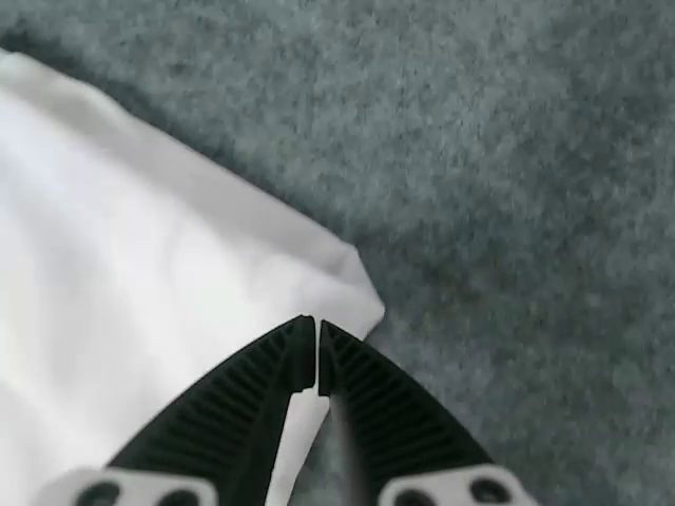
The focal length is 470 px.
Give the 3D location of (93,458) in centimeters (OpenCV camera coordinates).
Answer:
(-9.0, 7.2, 16.8)

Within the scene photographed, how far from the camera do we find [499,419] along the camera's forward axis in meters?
0.182

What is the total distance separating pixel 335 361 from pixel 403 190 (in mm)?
76

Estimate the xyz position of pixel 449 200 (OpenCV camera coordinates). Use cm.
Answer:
(3.6, -1.9, 16.9)

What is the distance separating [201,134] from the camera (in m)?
0.158

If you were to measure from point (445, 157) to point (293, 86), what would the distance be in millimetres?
57

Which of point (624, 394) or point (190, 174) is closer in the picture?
point (190, 174)

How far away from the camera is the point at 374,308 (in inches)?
6.63

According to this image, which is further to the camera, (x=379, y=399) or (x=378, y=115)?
(x=378, y=115)

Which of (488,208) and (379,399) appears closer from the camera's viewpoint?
(379,399)

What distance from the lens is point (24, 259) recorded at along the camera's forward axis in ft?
0.515

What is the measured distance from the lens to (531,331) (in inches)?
7.04

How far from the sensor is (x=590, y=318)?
7.09 inches

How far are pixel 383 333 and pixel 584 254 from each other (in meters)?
0.080

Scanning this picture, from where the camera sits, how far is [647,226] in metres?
0.177

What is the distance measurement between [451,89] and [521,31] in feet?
0.100

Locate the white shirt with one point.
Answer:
(127, 264)

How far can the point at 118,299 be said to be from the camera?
0.506 ft
